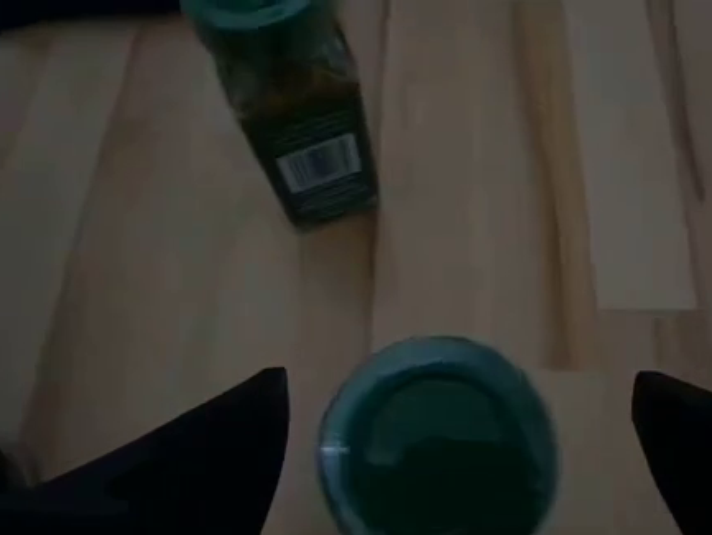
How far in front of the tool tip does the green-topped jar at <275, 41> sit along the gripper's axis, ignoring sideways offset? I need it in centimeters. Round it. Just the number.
7
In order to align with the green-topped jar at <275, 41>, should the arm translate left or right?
left
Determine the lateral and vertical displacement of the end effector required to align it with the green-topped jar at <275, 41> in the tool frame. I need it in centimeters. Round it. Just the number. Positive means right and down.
-5, -7
